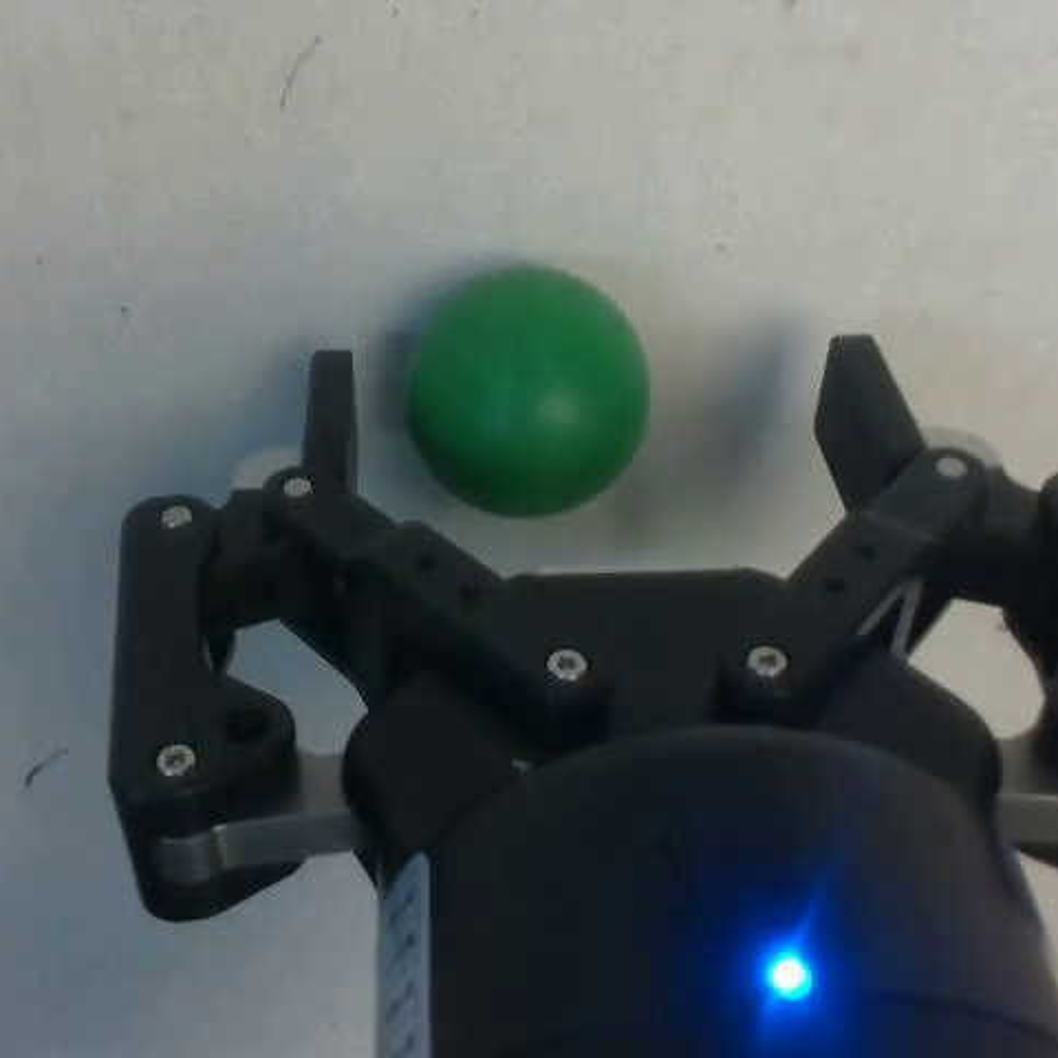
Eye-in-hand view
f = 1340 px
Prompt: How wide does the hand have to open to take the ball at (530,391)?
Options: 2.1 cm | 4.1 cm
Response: 4.1 cm

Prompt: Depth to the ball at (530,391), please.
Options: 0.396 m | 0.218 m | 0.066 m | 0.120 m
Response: 0.218 m

